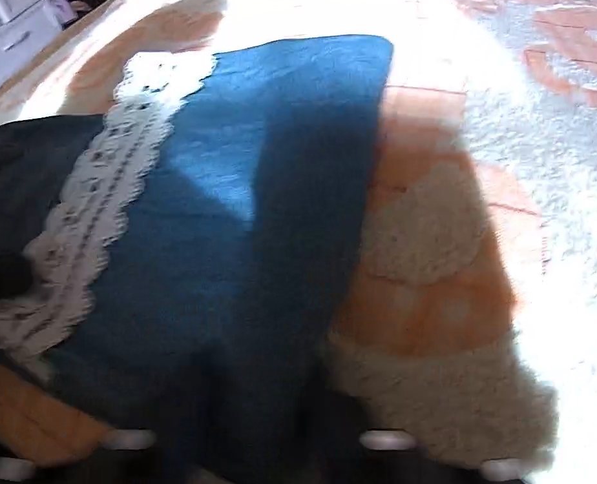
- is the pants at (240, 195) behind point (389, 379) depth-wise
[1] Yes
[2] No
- [1] Yes
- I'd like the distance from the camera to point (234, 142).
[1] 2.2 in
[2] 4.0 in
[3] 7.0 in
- [3] 7.0 in
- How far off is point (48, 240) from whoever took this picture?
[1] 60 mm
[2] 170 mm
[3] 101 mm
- [2] 170 mm
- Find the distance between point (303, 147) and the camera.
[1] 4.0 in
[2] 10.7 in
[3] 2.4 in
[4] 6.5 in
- [4] 6.5 in
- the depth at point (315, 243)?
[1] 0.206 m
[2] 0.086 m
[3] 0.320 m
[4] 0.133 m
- [4] 0.133 m
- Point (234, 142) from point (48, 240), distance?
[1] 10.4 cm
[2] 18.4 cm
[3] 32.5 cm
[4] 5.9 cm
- [1] 10.4 cm
